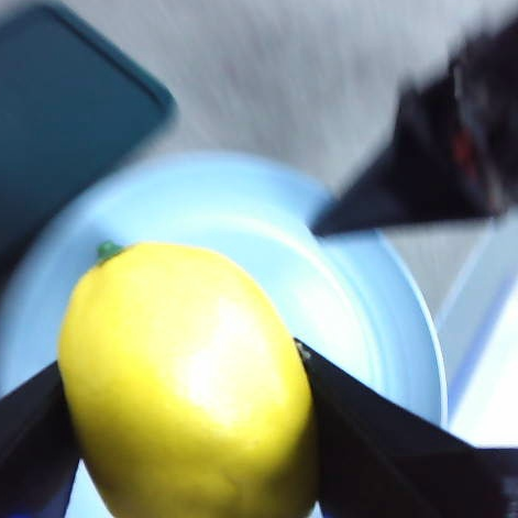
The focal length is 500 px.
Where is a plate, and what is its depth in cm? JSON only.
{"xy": [343, 291], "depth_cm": 27.9}
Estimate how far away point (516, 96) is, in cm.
18.3
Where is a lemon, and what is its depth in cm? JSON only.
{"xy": [187, 388], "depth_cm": 8.5}
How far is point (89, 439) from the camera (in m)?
0.09
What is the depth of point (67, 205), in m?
0.35
